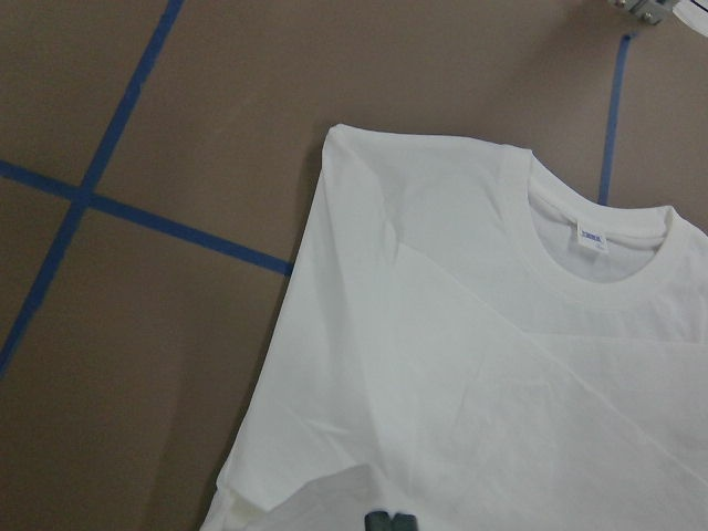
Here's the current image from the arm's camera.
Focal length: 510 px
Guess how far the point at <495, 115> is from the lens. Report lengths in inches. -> Approximately 17.9 in.
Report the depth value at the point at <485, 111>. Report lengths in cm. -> Approximately 45.4 cm.
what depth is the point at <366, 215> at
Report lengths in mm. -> Approximately 399 mm.
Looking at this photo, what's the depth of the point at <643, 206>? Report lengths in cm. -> Approximately 47.7 cm.
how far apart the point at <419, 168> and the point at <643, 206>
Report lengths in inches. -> Approximately 8.8 in.
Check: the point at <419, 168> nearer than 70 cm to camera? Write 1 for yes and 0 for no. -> 1
